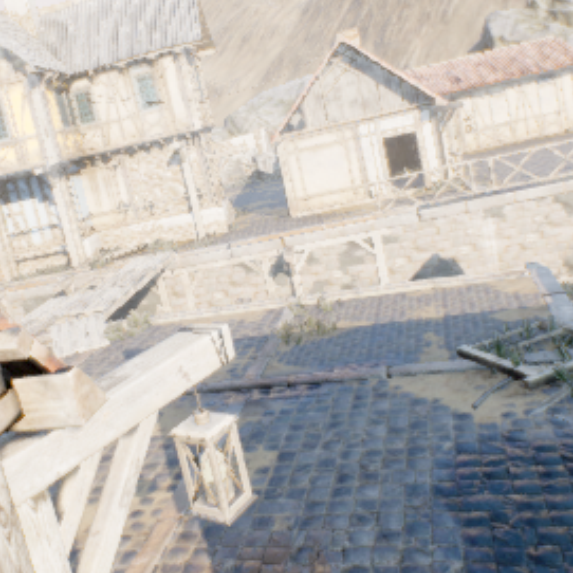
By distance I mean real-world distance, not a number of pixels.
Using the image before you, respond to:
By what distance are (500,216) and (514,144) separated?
41.3ft

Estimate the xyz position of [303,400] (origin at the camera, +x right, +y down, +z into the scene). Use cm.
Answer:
(18, 155, 971)

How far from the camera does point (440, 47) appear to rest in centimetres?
6670

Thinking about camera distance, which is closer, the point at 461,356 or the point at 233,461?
the point at 233,461

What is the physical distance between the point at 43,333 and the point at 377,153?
1431 centimetres

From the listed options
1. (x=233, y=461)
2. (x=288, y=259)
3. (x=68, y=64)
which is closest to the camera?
(x=233, y=461)

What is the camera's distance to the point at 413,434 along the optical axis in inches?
326

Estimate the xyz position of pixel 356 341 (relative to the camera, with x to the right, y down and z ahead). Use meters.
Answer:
(1.10, 0.86, 11.68)

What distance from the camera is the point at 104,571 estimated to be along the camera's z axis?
3024 mm

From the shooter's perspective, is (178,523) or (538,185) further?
(538,185)

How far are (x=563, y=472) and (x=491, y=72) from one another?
29451mm

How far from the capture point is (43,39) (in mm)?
24480

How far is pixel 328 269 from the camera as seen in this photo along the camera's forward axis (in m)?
22.4

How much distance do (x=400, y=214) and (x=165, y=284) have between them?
26.2ft

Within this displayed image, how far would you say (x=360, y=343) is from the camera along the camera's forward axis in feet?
37.9

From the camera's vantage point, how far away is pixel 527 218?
21930 mm

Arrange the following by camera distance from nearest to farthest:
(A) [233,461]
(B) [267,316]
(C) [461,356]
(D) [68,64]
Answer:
(A) [233,461] < (C) [461,356] < (B) [267,316] < (D) [68,64]

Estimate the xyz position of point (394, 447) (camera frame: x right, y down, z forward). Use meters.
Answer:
(1.17, 1.78, 8.08)

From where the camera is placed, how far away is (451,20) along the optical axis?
224 ft

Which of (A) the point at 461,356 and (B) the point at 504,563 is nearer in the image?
(B) the point at 504,563

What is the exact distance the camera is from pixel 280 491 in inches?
298

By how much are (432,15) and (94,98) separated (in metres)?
56.1

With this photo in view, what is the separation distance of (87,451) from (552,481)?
17.7 ft
